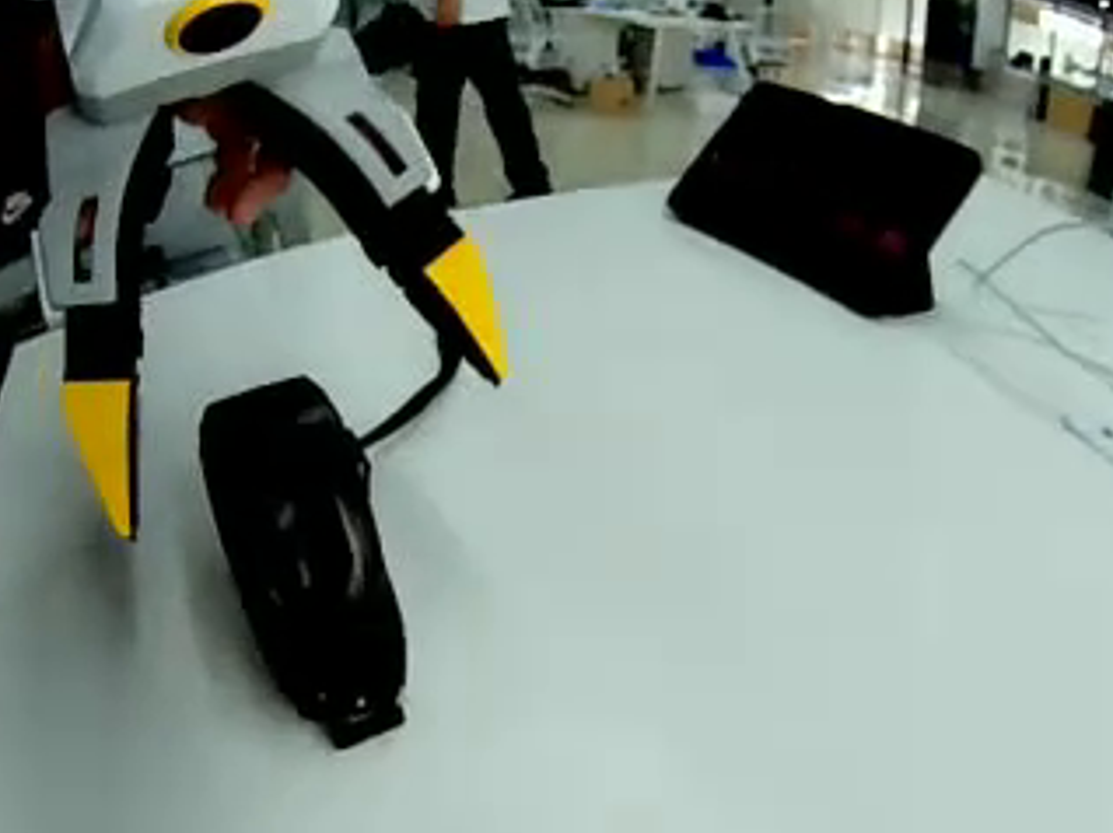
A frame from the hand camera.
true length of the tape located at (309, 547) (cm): 11.3
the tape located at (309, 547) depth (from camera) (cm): 20.0
